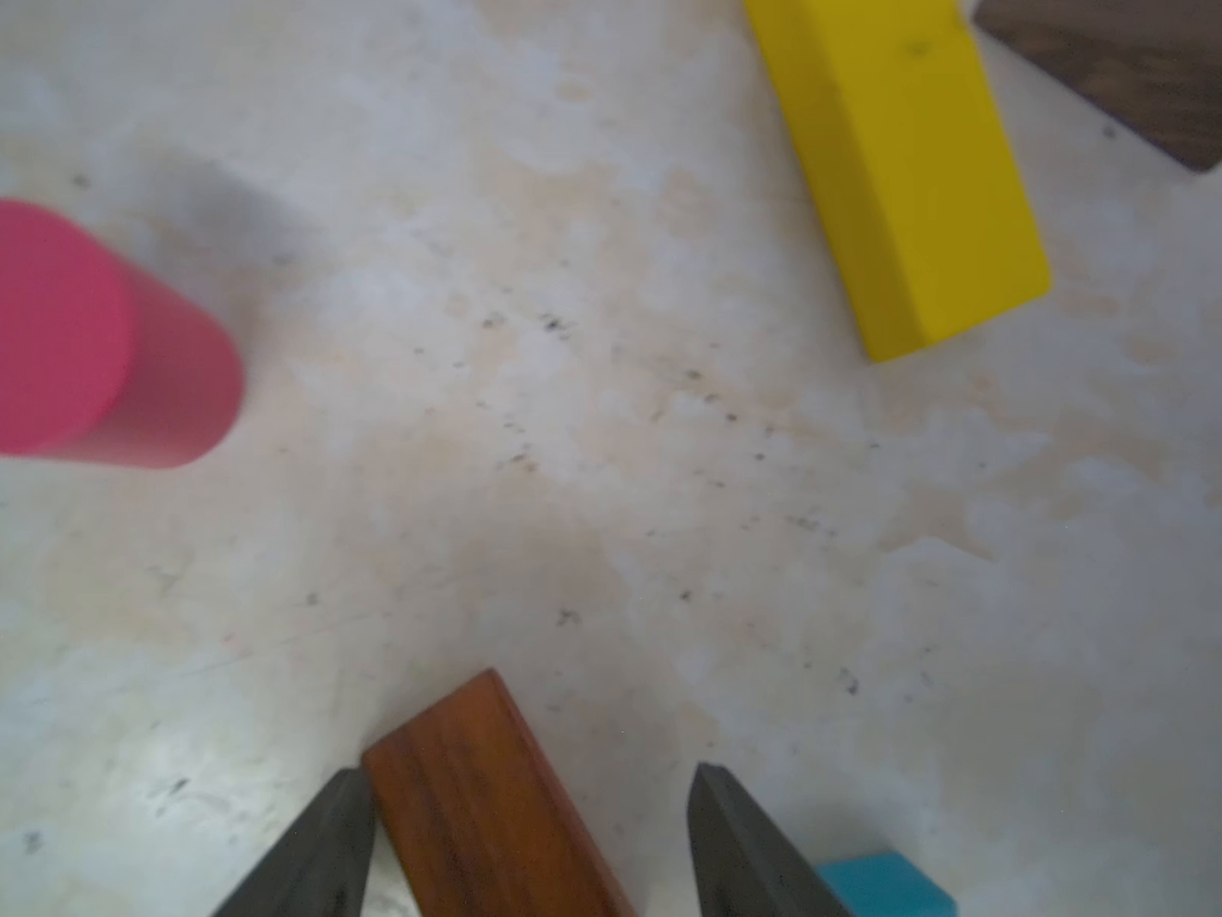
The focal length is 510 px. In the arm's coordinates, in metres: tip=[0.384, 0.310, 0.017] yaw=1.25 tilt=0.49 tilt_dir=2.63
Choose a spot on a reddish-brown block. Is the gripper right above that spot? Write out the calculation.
Reddish-brown block: pixel (447, 762)
Where the gripper would land: (537, 766)
Offset right in the image ≈ -0.016 m
Offset up in the image ≈ 0.007 m
Image right, in the arm's axes = (cos(yaw), sin(yaw)) = (cos(1.25), sin(1.25)) = (0.315, 0.949)
Image up, in the arm's axes = (-sin(yaw), cos(yaw)) = (-0.949, 0.315)
Move = offset right × image right + offset up × image up = -0.016 × (0.315, 0.949) + 0.007 × (-0.949, 0.315) = (-0.012, -0.013) m
Target = tip + move = (0.384, 0.310) + (-0.012, -0.013) = (0.372, 0.297) m
Length of the move = √((-0.012)² + (-0.013)²) = 0.018 m
Lined up (within 0.02 m)? 0.018 < 0.02, so yes
